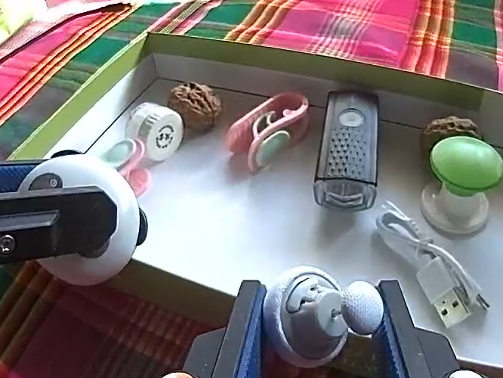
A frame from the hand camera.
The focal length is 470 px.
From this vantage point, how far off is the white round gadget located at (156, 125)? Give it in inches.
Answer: Somewhere near 8.6 inches.
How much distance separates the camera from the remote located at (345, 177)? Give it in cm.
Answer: Around 19.5 centimetres.
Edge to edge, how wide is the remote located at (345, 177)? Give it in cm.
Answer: About 2.6 centimetres.
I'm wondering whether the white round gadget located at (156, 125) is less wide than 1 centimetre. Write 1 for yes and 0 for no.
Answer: 0
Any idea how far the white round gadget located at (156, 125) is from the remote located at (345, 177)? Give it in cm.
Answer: Just about 9.6 centimetres.
